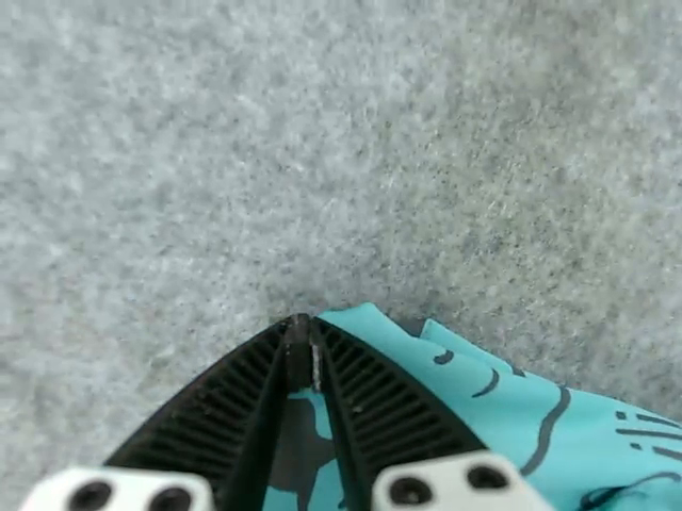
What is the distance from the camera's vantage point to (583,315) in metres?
0.137

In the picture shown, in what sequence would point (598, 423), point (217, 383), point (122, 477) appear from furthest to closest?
1. point (598, 423)
2. point (217, 383)
3. point (122, 477)

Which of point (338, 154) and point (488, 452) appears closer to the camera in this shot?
point (488, 452)

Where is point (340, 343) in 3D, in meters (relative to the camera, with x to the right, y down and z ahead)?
(0.003, 0.022, 0.112)

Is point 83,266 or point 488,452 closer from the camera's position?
point 488,452

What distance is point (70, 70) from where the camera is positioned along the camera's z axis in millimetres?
100

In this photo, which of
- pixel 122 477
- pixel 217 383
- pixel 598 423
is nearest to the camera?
pixel 122 477

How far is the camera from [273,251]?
115mm

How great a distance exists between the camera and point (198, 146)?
0.351ft

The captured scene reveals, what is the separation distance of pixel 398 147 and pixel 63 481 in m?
0.092

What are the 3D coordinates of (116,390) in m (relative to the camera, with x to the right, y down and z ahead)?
(-0.050, 0.033, 0.115)

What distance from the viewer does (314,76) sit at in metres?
0.108

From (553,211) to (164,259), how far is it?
9.9 centimetres

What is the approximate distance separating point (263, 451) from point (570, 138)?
4.16 inches

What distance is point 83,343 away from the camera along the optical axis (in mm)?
112

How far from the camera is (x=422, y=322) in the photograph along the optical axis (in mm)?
126

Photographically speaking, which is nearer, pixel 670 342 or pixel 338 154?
pixel 338 154

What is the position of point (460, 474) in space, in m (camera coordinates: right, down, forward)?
(0.020, 0.035, 0.075)

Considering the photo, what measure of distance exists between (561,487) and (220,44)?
5.40 inches

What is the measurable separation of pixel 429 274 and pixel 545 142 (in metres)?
0.044

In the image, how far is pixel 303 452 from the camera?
4.87 inches

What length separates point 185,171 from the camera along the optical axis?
0.108 metres

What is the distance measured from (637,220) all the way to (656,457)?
0.207 ft
